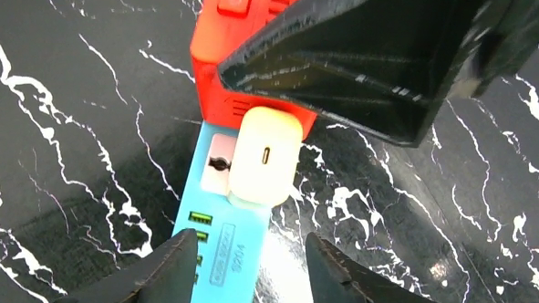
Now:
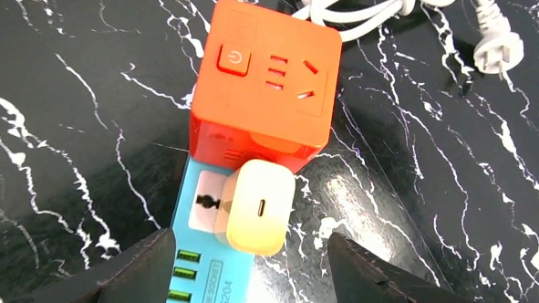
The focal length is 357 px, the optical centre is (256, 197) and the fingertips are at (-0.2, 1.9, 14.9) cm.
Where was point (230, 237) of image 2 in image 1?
[233, 189]
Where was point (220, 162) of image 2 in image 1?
[230, 122]
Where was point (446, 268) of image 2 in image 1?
[464, 239]
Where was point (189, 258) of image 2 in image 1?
[201, 221]
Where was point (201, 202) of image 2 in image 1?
[213, 164]
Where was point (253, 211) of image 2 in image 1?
[257, 160]
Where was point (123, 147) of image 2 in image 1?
[142, 121]
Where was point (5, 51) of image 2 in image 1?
[33, 34]
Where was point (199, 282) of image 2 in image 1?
[210, 245]
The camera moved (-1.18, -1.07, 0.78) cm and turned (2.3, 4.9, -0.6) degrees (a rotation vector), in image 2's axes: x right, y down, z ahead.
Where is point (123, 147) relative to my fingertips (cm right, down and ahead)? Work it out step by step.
Match in image 1: (142, 121)
Lens distortion: small
Corrected for the turn = (142, 121) rotated by (-2.3, -4.9, 0.6) degrees = (109, 132)
Parallax in y = 132 − 147 = -15 px
Pixels from centre = 132 − 197 = -65 px
Depth = (focal length × move down − pixels from centre × move ahead) / parallax = (357 × (-1.07) − (-65) × 0.78) / (-15) = (-381.99 − (-50.7)) / (-15) = -331.29 / (-15) = 22.1 cm
Right of the camera = (x − centre x) × depth / focal length = (123 − 256) × 22.1 / 357 = -8.2 cm
Down from the camera = (y − centre y) × depth / focal length = (147 − 197) × 22.1 / 357 = -3.1 cm
Offset = (right, down, depth) − fingertips = (-8.2, -3.1, 22.1) − (-0.2, 1.9, 14.9) = (-8.0, -5.0, 7.2) cm
If I closed now, would that point be between the fingertips? no
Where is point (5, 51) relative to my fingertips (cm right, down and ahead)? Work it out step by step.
Match in image 1: (33, 34)
Lens distortion: small
Corrected for the turn = (33, 34) rotated by (-2.3, -4.9, 0.6) degrees = (-6, 39)
Parallax in y = 39 − 51 = -12 px
Pixels from centre = 39 − 197 = -158 px
Depth = (focal length × move down − pixels from centre × move ahead) / parallax = (357 × (-1.07) − (-158) × 0.78) / (-12) = (-381.99 − (-123.24)) / (-12) = -258.75 / (-12) = 21.6 cm
Right of the camera ≈ -15.5 cm
Down from the camera ≈ -9.0 cm
Offset = (right, down, depth) − fingertips = (-15.5, -9.0, 21.6) − (-0.2, 1.9, 14.9) = (-15.3, -10.9, 6.7) cm
If I closed now, would that point be between the fingertips? no
